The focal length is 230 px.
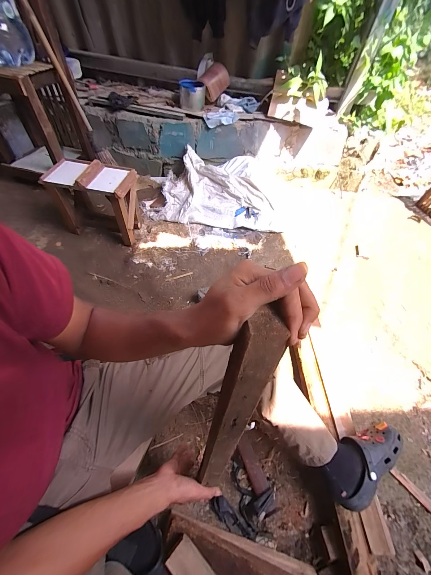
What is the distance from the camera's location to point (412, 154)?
6.146 feet

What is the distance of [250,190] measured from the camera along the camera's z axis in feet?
4.41

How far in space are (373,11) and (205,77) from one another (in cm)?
89.2

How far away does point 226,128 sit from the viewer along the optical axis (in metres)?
1.34

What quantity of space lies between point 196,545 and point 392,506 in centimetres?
58.1

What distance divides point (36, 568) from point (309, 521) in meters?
0.67

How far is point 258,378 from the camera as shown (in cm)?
21.8

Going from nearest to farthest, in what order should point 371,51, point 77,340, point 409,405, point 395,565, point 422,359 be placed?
point 77,340 < point 395,565 < point 409,405 < point 422,359 < point 371,51

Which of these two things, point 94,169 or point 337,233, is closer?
point 94,169

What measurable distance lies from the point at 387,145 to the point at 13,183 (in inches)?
109.73

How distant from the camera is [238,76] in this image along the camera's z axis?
4.774ft

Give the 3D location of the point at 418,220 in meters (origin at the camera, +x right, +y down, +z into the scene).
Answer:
(1.327, -0.438, 1.503)

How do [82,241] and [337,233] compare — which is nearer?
[82,241]

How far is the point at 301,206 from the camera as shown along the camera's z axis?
1.45 metres

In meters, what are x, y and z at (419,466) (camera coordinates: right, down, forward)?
(0.652, 0.570, 0.734)

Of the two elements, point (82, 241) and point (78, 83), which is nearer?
point (82, 241)

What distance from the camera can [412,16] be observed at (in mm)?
1117

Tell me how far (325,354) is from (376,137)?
4.689 feet

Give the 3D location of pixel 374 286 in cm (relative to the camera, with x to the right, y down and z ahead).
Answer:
(81.3, -0.6, 117.2)

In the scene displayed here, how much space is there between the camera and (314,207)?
1.50m

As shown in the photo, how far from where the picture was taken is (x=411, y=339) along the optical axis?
1001 mm

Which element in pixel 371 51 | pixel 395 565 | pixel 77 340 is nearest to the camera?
pixel 77 340

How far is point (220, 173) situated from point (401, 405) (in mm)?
1368
